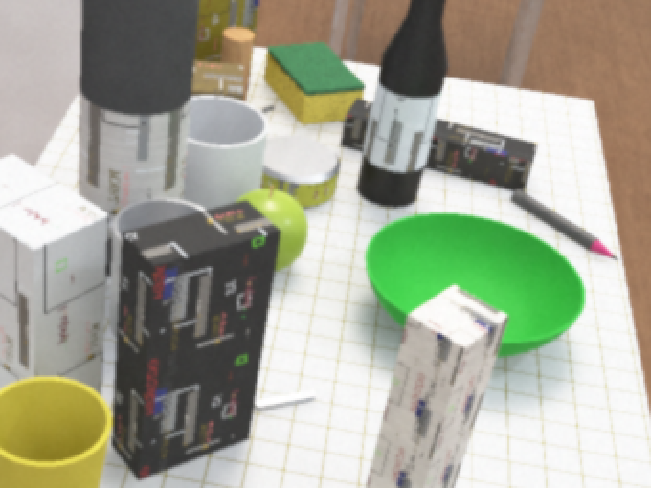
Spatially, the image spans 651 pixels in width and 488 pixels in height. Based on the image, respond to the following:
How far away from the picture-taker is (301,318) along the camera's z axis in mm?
956

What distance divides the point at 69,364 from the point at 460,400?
0.265 m

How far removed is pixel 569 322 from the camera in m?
0.923

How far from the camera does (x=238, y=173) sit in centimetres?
99.6

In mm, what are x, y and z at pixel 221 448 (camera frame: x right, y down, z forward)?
(-74, 145, 812)

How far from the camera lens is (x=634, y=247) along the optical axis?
244.8 centimetres

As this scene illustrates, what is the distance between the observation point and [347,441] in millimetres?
843

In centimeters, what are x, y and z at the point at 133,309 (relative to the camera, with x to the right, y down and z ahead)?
(-12.0, 4.0, 71.4)

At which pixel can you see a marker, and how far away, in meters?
[560, 224], 1.118 meters

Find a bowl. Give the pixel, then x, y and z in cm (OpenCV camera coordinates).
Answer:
(479, 268), at (13.3, 2.3, 103.2)

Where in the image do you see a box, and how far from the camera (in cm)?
(458, 150), 117.2 cm

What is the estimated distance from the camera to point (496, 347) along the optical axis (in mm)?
684

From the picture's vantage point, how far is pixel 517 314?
3.270 ft

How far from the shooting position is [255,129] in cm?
104.4
